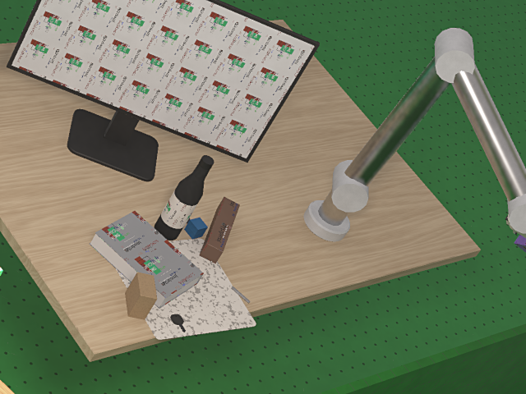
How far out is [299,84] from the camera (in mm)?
4268

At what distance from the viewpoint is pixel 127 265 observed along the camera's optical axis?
11.049 feet

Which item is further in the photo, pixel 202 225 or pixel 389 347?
pixel 389 347

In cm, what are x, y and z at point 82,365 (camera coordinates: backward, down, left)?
(-403.3, 43.8, 46.8)

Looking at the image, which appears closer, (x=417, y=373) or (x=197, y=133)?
(x=417, y=373)

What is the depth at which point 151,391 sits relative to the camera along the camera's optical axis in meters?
4.08

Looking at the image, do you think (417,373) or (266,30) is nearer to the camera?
(417,373)

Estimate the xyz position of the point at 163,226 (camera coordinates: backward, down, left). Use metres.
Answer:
(-3.518, 0.066, 0.224)

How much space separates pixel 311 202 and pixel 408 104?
1.330 feet

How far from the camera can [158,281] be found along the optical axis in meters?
3.37

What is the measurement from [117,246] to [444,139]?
249.7cm

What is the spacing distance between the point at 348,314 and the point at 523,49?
7.210 ft

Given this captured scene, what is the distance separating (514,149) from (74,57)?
1.02 m

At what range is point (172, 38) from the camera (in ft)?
11.46

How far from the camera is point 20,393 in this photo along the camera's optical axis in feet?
12.70

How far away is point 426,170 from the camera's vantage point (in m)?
5.46

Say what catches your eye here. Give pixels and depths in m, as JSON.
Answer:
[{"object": "bottle", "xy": [183, 201], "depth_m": 3.465}, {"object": "box", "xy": [219, 230], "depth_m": 3.578}]

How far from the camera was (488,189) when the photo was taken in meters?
5.56
